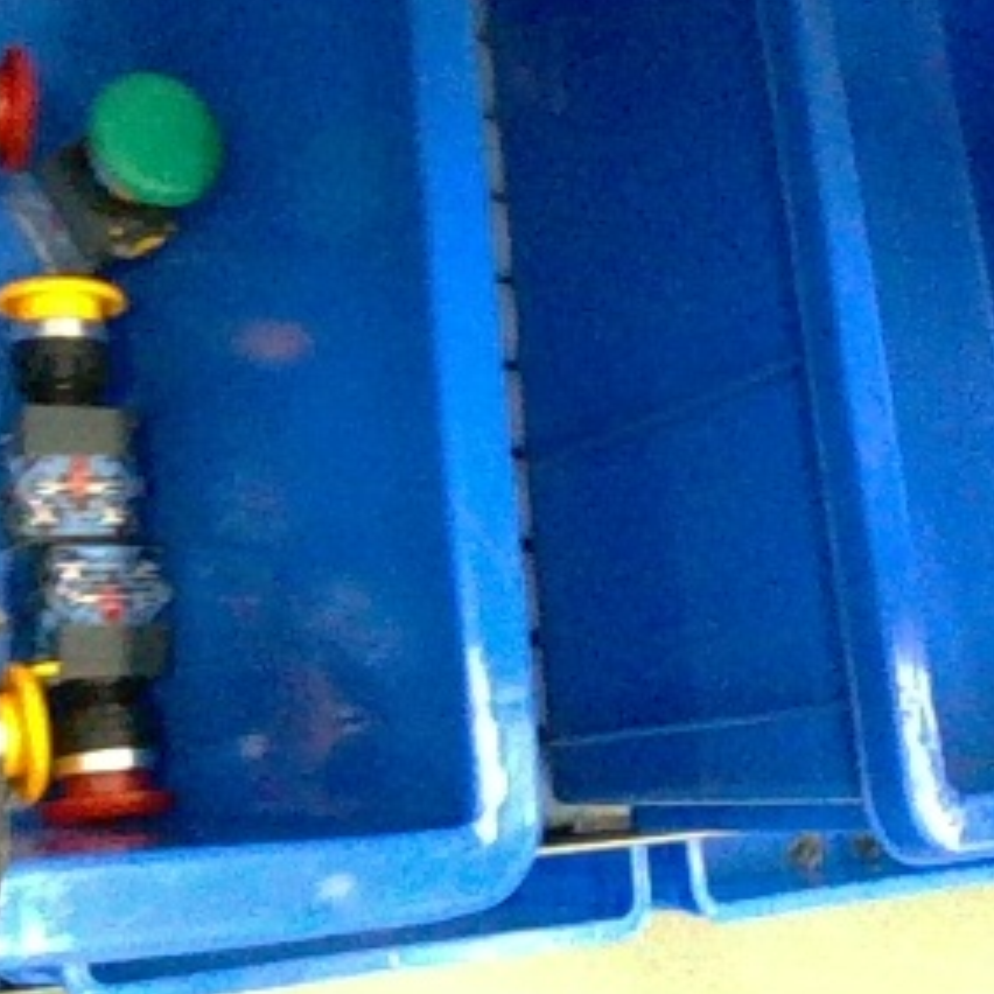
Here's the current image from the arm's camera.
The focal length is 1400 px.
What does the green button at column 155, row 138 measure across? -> 3.8 cm
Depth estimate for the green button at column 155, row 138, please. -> 38.6 cm
